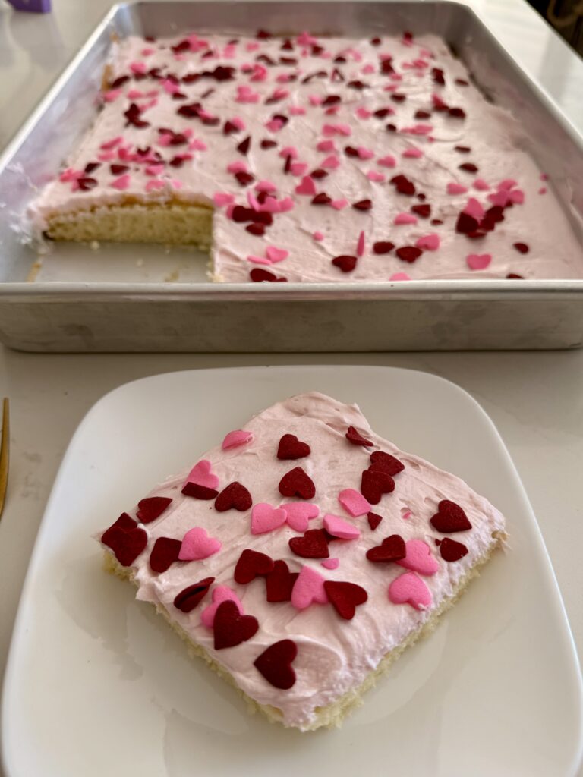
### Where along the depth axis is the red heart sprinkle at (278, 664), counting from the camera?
It's roughly 21.2 cm from the lens.

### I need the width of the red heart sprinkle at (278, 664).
Around 1.1 cm, I'd say.

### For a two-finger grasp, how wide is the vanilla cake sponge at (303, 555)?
About 8.3 cm across.

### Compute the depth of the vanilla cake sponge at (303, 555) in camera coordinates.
It's roughly 23.0 cm from the lens.

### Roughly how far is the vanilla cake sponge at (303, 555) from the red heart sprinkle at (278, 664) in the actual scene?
approx 2.9 cm

